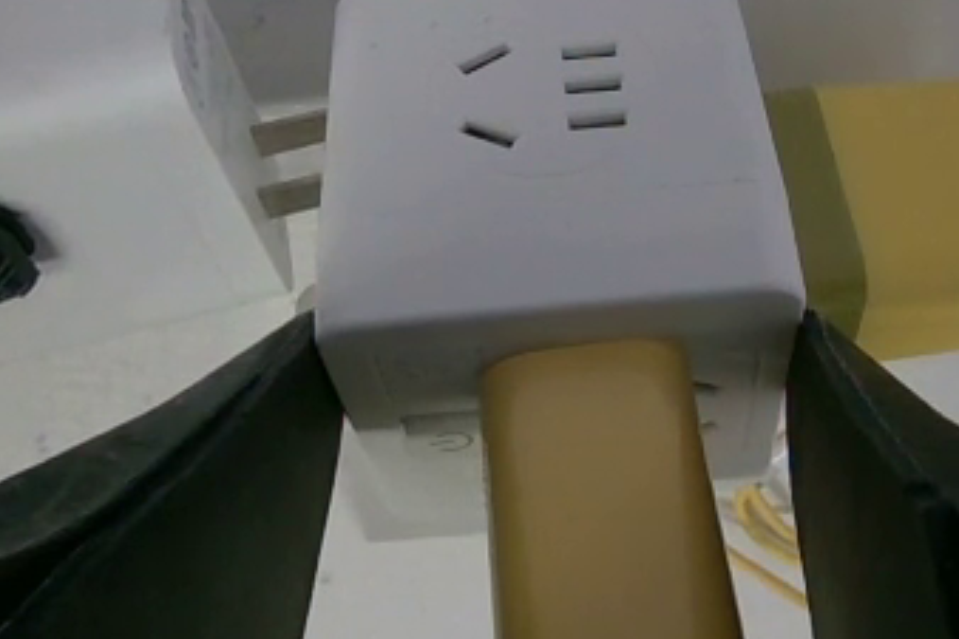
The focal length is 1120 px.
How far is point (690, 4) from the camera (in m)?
0.158
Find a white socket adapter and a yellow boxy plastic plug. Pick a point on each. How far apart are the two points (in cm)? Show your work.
White socket adapter: at (557, 171), depth ≈ 14.1 cm
Yellow boxy plastic plug: at (619, 631), depth ≈ 11.8 cm
Offset across the image ≈ 5.0 cm
Depth offset = 14.1 − 11.8 = 2.3 cm
Total distance = √(offset across the image² + depth offset²) = √(5.0² + 2.3²) = 5.5 cm
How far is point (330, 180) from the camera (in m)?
0.143
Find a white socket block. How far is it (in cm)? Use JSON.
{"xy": [63, 92], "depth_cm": 13.4}
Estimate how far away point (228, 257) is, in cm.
15.8
